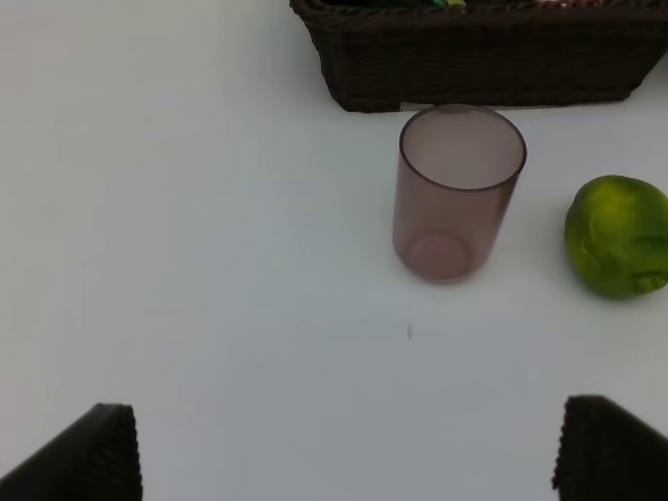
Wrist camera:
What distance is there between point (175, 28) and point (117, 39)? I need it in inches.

approximately 1.9 inches

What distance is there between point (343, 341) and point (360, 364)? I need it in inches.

approximately 0.7 inches

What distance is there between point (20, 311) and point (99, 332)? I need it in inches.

approximately 2.1 inches

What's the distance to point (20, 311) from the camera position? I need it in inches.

approximately 16.6 inches

